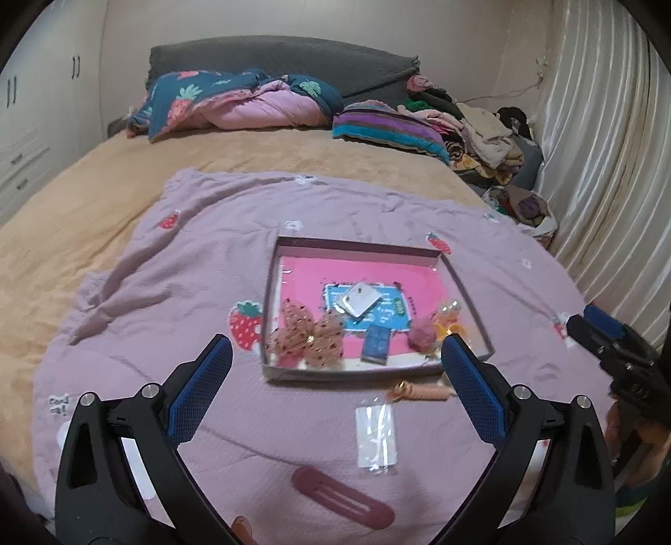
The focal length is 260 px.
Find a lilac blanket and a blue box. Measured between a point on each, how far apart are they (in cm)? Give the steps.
Lilac blanket: at (176, 268), depth ≈ 33.7 cm
Blue box: at (376, 345), depth ≈ 29.5 cm
Difference across the image ≈ 30.1 cm
Depth difference = 33.7 - 29.5 = 4.2 cm
Straight-line distance = √(difference across the image² + depth difference²) = √(30.1² + 4.2²) = 30.4 cm
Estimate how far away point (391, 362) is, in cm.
30.7
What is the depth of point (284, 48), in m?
1.365
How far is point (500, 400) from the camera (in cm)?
6.0
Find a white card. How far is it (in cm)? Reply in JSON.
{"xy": [360, 299], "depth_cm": 36.4}
